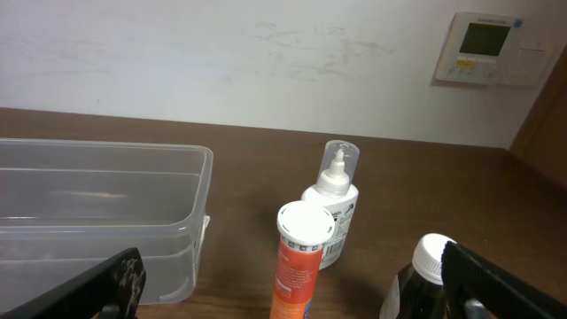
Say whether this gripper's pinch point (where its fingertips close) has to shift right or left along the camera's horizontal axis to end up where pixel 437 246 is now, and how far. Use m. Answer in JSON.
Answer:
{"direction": "right", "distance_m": 0.108}

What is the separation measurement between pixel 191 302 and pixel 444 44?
59.5 cm

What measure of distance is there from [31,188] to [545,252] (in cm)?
62.1

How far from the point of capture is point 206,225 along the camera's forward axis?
1.122 ft

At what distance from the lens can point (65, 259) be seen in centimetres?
21.0

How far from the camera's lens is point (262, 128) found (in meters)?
0.62

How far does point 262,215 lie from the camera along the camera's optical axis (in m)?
0.38

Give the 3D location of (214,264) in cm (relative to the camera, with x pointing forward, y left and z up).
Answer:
(30.2, 7.0, -11.1)

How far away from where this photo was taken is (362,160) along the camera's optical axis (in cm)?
53.8

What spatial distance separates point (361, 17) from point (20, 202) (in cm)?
57.0

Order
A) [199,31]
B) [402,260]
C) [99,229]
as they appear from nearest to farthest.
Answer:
[99,229] < [402,260] < [199,31]

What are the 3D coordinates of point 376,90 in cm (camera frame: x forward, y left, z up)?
(58.8, -19.5, 13.9)

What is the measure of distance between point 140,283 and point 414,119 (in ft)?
2.09

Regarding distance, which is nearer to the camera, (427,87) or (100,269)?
(100,269)

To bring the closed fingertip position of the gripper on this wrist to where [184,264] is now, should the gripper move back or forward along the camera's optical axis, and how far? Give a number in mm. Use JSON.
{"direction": "forward", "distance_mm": 143}

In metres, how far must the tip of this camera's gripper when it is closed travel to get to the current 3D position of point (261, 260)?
0.23

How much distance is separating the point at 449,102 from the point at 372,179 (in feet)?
0.91

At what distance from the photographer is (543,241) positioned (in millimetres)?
386

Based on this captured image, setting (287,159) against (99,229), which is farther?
(287,159)

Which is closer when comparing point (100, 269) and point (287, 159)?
point (100, 269)

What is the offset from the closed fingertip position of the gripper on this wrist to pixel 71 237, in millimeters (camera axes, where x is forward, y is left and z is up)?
(104, 146, -20)

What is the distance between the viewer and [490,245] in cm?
36.8

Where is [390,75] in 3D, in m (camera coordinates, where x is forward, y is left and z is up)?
(0.574, -0.219, 0.166)

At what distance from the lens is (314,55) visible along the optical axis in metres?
0.56

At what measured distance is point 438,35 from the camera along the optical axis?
0.53m

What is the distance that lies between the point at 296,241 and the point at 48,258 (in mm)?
187

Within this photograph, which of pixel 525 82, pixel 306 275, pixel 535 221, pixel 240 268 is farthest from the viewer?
pixel 525 82
